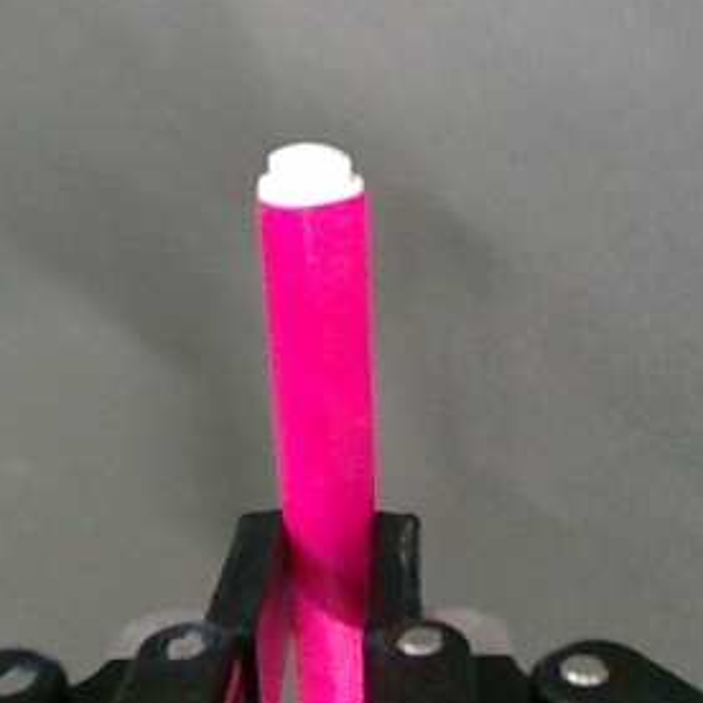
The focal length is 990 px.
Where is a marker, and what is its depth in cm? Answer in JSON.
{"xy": [314, 199], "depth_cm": 13.1}
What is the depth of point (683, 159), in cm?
18.5
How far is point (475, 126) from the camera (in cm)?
19.0
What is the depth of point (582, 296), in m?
0.20
